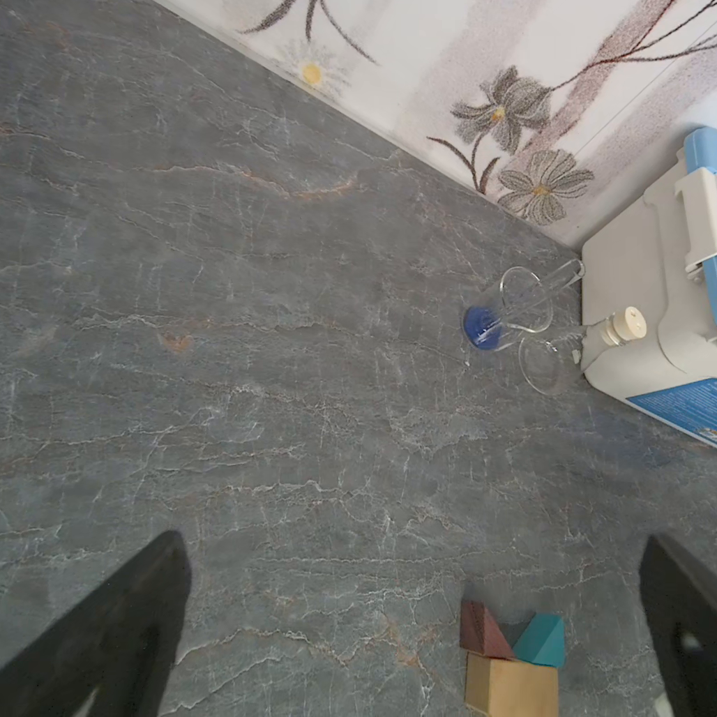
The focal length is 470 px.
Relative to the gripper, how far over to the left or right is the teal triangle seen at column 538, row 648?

9.3 centimeters to the right

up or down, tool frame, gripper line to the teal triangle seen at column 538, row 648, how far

27.5 centimeters down

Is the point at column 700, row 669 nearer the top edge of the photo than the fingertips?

Nope

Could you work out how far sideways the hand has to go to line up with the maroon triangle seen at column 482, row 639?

5.0 centimeters to the right

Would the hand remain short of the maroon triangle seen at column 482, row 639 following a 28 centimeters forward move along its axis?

Nope

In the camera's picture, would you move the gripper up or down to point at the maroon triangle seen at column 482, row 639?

Down

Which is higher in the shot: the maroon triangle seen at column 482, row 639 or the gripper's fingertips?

The gripper's fingertips

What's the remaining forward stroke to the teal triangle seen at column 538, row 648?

12.9 centimeters

